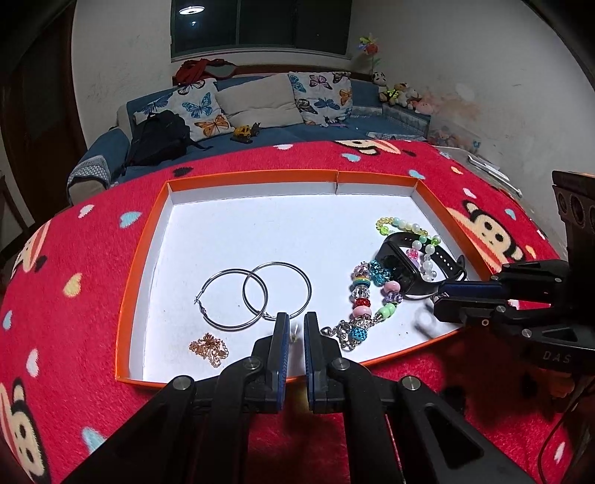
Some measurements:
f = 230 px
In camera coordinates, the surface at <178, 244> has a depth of 185 mm.
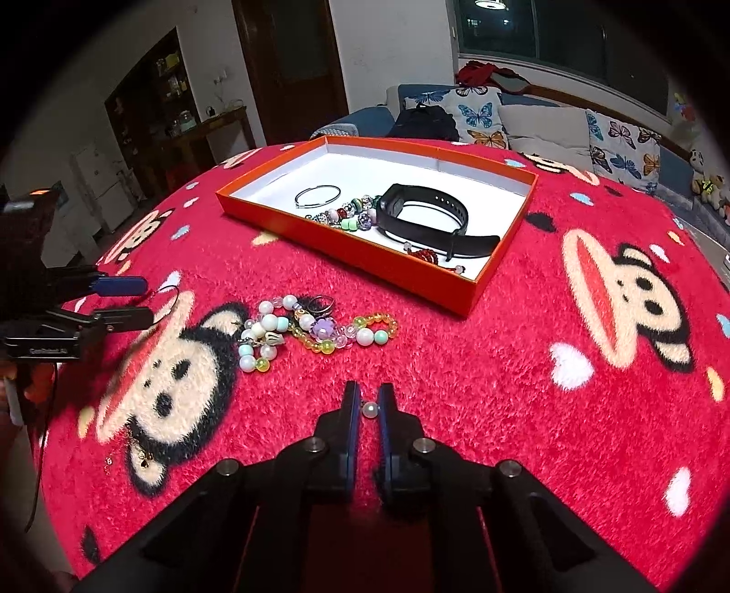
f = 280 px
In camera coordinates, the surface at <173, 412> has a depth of 135 mm.
